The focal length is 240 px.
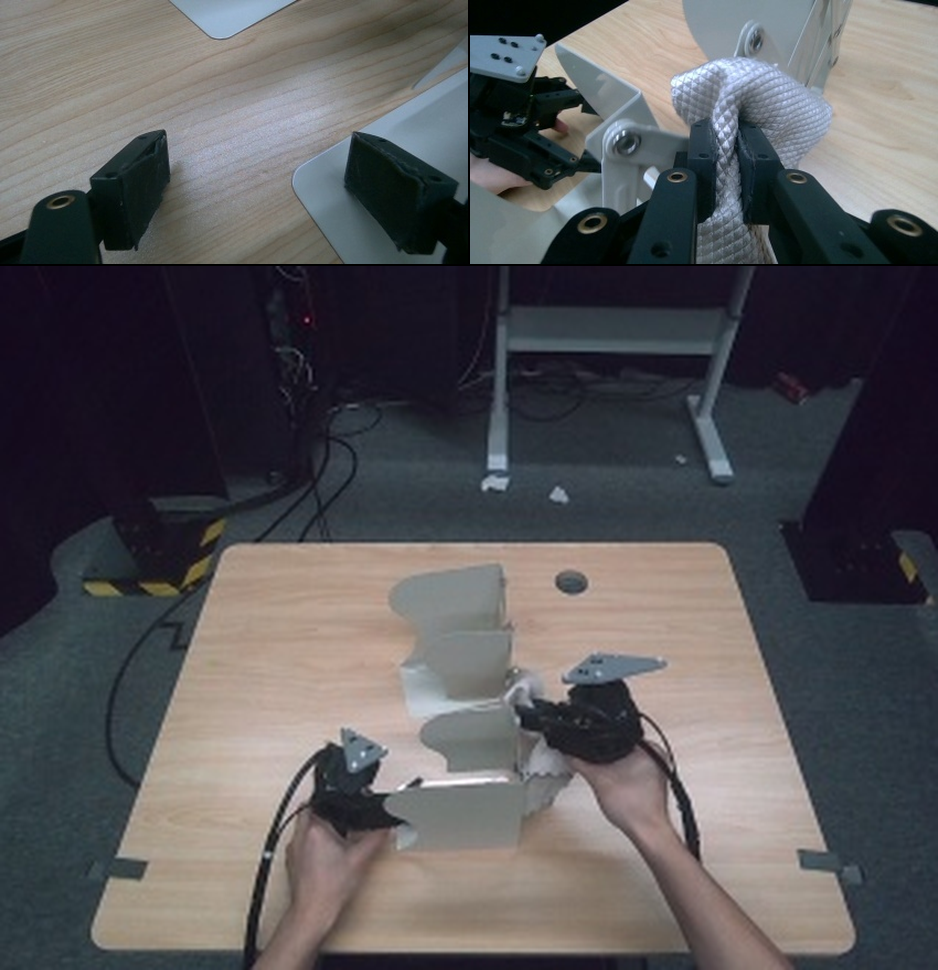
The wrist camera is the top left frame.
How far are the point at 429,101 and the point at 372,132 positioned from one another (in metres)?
0.040

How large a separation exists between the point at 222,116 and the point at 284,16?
8.6 cm

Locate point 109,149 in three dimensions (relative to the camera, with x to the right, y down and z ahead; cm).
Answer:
(-5.8, 0.8, 11.0)

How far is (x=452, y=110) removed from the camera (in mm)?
123

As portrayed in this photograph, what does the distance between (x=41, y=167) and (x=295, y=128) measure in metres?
0.118

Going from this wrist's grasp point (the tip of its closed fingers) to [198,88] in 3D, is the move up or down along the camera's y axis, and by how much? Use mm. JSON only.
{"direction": "up", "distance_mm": 31}

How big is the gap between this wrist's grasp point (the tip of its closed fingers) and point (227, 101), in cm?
2.9

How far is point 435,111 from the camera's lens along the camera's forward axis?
123 mm

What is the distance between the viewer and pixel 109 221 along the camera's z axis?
6.3 centimetres

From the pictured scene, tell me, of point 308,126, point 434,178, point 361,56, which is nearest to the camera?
point 434,178

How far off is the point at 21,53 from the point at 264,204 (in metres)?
0.160

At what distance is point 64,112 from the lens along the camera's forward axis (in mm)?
119

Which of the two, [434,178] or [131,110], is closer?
[434,178]

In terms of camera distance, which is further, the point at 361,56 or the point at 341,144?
the point at 361,56

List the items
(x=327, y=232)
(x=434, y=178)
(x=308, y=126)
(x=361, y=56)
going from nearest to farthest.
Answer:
(x=434, y=178) < (x=327, y=232) < (x=308, y=126) < (x=361, y=56)

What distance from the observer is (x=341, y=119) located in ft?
0.394

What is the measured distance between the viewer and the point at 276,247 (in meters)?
0.092

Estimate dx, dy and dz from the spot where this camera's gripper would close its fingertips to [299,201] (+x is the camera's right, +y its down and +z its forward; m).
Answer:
(0.018, 0.022, -0.013)

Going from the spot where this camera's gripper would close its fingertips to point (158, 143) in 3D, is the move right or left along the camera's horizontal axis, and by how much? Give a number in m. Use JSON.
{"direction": "left", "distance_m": 0.036}

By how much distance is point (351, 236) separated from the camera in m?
0.095

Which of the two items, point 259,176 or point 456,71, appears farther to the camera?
point 456,71

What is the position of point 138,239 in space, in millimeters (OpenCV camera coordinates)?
(-27, 31, 68)

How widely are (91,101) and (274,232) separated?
4.29 inches

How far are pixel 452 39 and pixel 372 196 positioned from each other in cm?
14.0

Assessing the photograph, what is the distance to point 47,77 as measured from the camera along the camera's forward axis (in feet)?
0.425

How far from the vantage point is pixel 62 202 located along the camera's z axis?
0.198ft

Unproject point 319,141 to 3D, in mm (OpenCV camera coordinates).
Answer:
(41, 4, 114)
